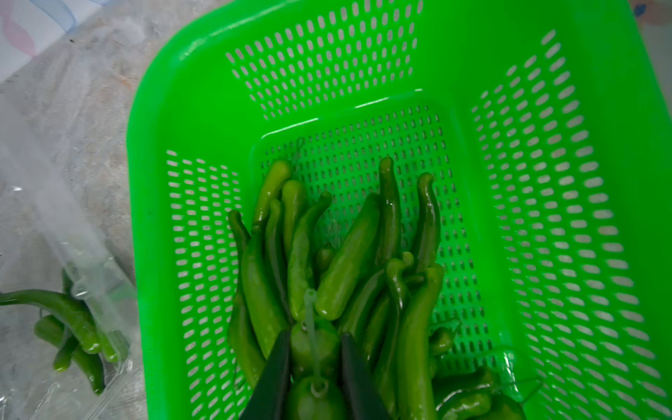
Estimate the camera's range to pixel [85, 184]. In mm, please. 295 mm
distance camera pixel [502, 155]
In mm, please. 164 mm
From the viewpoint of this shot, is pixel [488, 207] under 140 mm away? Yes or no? no
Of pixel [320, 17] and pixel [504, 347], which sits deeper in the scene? pixel [504, 347]
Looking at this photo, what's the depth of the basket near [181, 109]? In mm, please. 173 mm
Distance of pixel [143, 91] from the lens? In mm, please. 160 mm
